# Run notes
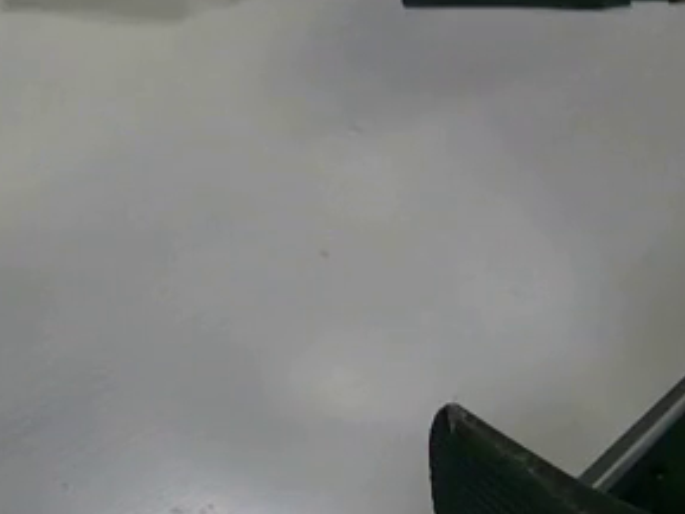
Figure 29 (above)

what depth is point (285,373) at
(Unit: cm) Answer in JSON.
{"value_cm": 44.7}
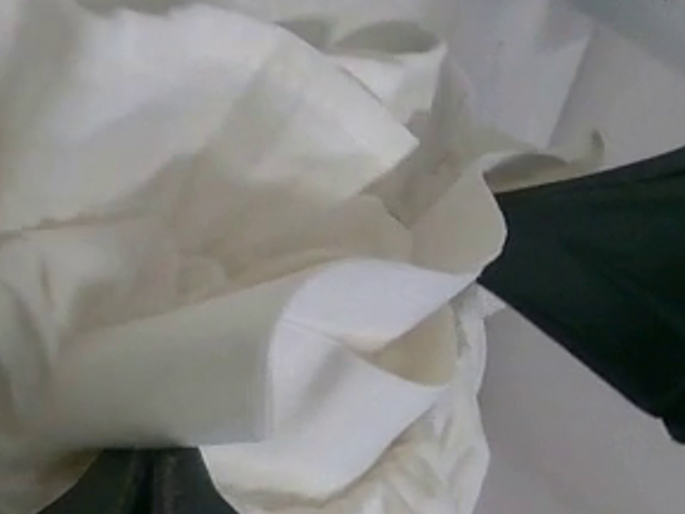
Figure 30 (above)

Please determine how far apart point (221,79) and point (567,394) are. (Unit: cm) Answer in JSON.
{"value_cm": 72.5}
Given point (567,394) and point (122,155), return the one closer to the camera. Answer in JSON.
{"value": "point (122,155)"}
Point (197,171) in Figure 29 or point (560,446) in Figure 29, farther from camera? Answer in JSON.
{"value": "point (560,446) in Figure 29"}
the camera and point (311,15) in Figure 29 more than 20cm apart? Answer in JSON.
{"value": true}
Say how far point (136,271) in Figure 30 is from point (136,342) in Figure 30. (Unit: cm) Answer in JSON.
{"value_cm": 1.6}
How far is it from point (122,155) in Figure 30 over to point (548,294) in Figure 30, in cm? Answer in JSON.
{"value_cm": 16.5}
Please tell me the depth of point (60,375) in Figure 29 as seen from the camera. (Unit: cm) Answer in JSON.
{"value_cm": 37.1}
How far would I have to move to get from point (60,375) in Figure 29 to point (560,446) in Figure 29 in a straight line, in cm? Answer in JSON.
{"value_cm": 31.7}
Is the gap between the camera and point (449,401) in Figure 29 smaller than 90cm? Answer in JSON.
{"value": true}
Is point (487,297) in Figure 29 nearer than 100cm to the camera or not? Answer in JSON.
{"value": true}
